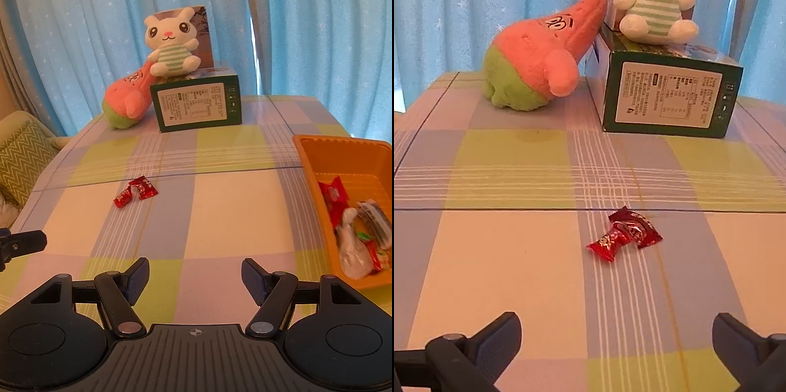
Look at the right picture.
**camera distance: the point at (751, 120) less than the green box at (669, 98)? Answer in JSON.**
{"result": false}

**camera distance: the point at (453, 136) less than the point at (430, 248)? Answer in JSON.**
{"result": false}

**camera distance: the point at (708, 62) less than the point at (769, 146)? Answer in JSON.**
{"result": true}

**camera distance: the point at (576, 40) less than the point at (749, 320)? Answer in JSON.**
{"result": false}

